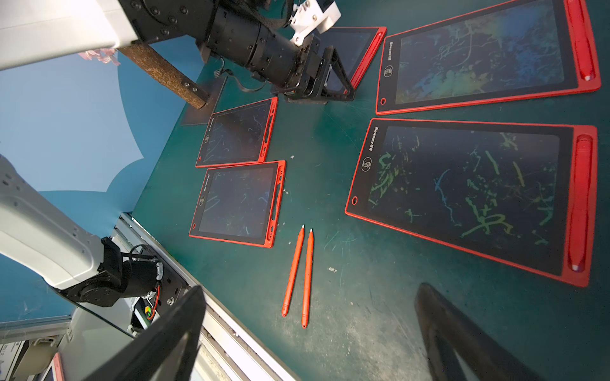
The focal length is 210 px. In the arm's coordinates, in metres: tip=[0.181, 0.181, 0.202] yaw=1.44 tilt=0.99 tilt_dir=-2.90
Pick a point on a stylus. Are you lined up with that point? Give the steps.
Stylus: at (301, 234)
Where the gripper would land if it went straight down: (387, 291)
Error right in the image ≈ -0.113 m
Error up in the image ≈ 0.071 m
Image right, in the arm's axes = (cos(yaw), sin(yaw)) = (cos(1.44), sin(1.44)) = (0.130, 0.991)
Image up, in the arm's axes = (-sin(yaw), cos(yaw)) = (-0.991, 0.130)
Move = error right × image right + error up × image up = -0.113 × (0.130, 0.991) + 0.071 × (-0.991, 0.130) = (-0.085, -0.103) m
New position = tip + move = (0.181, 0.181) + (-0.085, -0.103) = (0.096, 0.078) m
Distance to move = √((-0.085)² + (-0.103)²) = 0.134 m
Lined up (within 0.02 m)? 0.134 ≥ 0.02, so no
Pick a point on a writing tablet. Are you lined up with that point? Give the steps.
Writing tablet: at (490, 189)
Where the gripper would land if it went straight down: (387, 291)
Error right in the image ≈ 0.122 m
Error up in the image ≈ 0.095 m
Image right, in the arm's axes = (cos(yaw), sin(yaw)) = (cos(1.44), sin(1.44)) = (0.130, 0.991)
Image up, in the arm's axes = (-sin(yaw), cos(yaw)) = (-0.991, 0.130)
Move = error right × image right + error up × image up = 0.122 × (0.130, 0.991) + 0.095 × (-0.991, 0.130) = (-0.078, 0.133) m
New position = tip + move = (0.181, 0.181) + (-0.078, 0.133) = (0.103, 0.314) m
Distance to move = √((-0.078)² + 0.133²) = 0.154 m
Lined up (within 0.02 m)? 0.154 ≥ 0.02, so no
